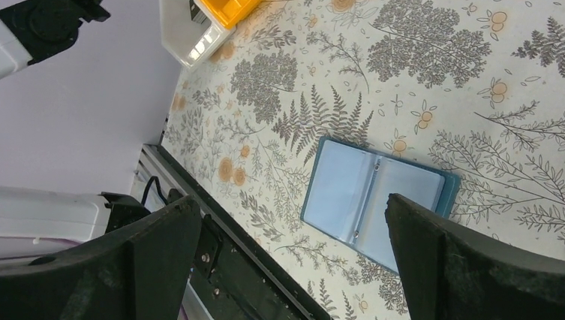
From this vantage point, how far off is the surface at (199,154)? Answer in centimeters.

approx. 58.9 centimetres

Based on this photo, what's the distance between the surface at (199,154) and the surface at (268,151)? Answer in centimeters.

approx. 19.0 centimetres

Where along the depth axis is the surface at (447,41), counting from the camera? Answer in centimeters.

approx. 28.6 centimetres

